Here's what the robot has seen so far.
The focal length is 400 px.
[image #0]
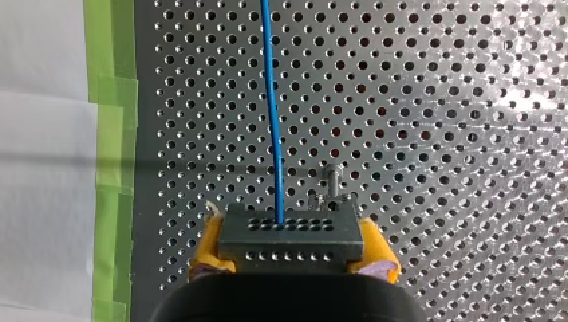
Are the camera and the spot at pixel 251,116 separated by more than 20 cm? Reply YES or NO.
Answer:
YES
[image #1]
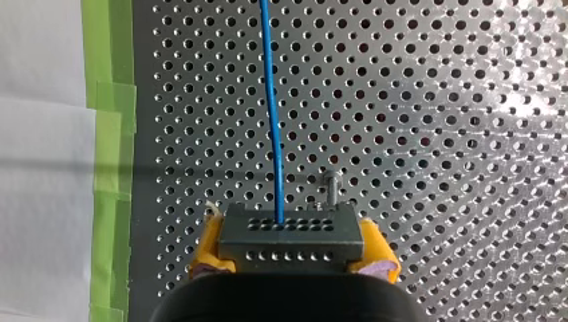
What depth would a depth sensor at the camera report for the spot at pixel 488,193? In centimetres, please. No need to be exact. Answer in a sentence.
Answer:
I'd estimate 36 cm.
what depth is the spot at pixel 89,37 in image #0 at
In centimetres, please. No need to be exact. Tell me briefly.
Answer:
About 39 cm from the camera.
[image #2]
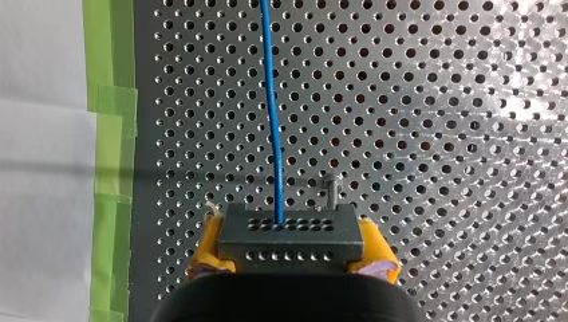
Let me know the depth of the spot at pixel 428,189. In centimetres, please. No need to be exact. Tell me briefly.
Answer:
Roughly 37 cm from the viewpoint.
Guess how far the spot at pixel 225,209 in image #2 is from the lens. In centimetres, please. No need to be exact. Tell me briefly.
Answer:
40 cm, roughly.
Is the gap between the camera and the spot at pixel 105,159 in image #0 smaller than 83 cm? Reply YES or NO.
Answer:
YES
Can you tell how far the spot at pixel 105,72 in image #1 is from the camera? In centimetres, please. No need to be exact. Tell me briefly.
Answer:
Close to 39 cm.
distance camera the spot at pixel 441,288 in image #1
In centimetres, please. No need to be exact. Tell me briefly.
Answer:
About 38 cm.
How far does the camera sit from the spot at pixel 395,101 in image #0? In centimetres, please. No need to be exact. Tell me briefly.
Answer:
Depth: 37 cm.
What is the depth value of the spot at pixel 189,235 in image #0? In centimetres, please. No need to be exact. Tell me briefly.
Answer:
Around 41 cm.
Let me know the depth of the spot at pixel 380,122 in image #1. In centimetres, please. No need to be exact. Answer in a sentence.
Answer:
The depth is 37 cm.
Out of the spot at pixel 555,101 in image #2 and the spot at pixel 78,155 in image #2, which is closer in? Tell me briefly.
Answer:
Looks like the spot at pixel 555,101 in image #2.
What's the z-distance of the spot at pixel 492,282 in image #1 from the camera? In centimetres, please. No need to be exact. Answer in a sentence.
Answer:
It's 38 cm away.
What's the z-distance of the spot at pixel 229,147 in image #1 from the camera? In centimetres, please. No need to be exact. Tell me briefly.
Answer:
Depth: 39 cm.
